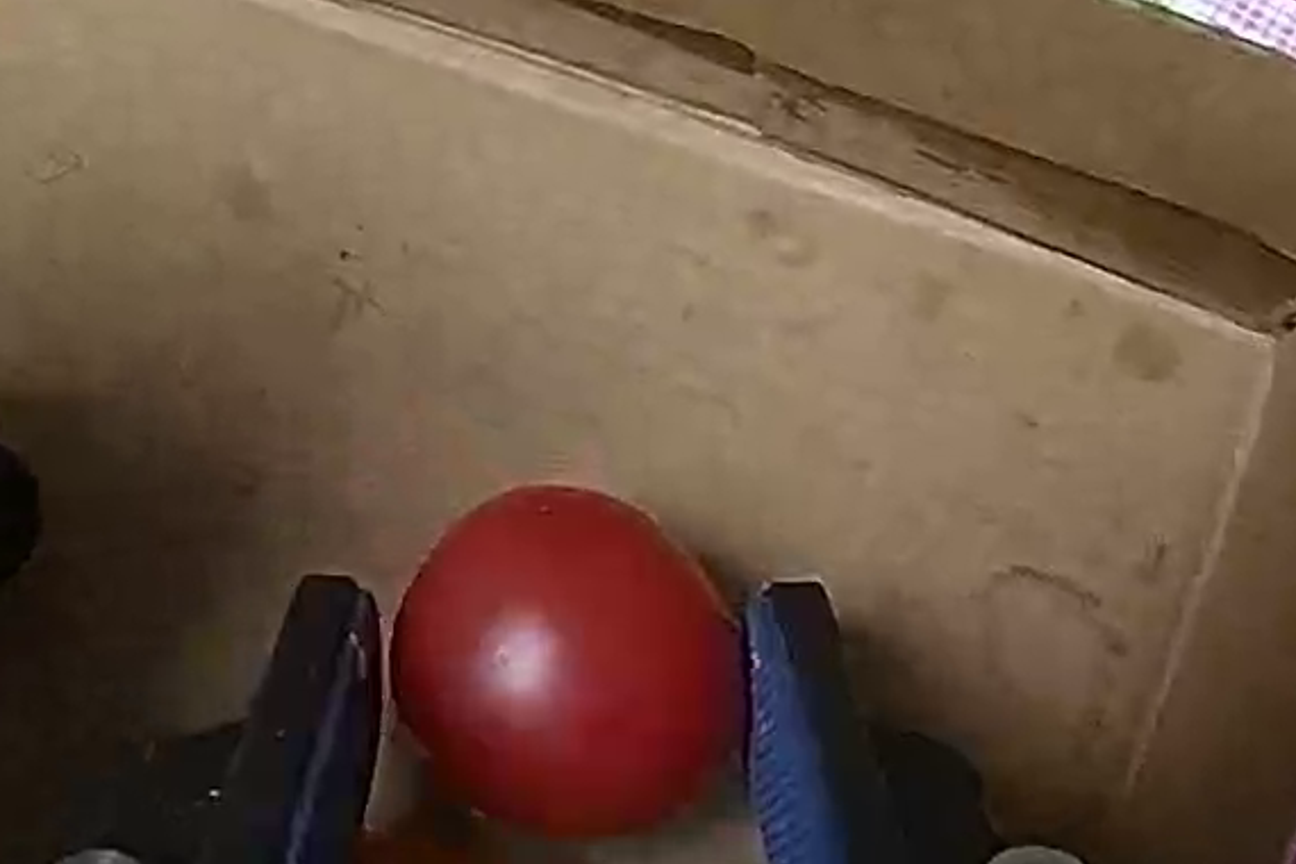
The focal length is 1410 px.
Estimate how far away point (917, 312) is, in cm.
15.1
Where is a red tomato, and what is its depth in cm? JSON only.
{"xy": [569, 660], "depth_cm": 11.1}
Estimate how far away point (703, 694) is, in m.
0.113
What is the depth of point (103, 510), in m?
0.155
